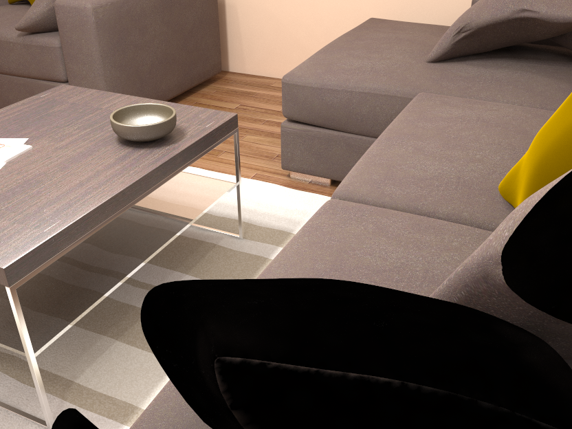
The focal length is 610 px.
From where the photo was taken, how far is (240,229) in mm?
2539

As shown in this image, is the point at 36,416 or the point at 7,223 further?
the point at 36,416

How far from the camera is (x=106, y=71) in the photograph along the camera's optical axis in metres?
3.32

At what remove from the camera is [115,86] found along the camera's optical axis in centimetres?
341

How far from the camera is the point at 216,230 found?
8.55 feet

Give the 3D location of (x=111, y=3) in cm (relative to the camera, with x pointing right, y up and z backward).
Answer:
(-92, 112, -325)

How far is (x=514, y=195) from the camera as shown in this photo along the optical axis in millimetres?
1564

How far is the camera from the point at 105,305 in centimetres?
219

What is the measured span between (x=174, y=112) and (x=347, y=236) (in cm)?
86

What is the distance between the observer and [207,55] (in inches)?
165

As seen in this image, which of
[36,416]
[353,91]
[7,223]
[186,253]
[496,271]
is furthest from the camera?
[353,91]

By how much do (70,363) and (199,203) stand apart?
2.35 ft

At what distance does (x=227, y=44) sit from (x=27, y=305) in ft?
10.4

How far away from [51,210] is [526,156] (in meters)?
1.25

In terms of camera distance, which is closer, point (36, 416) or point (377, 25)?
point (36, 416)

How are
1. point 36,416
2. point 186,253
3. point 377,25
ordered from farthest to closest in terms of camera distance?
point 377,25 > point 186,253 > point 36,416

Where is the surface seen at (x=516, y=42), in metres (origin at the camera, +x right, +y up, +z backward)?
(1.04, 0.77, -2.73)

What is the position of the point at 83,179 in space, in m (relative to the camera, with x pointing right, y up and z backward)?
(-0.60, 0.10, -1.83)

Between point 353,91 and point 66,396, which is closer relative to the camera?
point 66,396

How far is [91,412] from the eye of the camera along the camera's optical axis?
177 centimetres

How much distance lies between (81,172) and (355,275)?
3.14 ft

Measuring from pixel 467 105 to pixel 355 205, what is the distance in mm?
915

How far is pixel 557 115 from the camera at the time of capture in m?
1.39
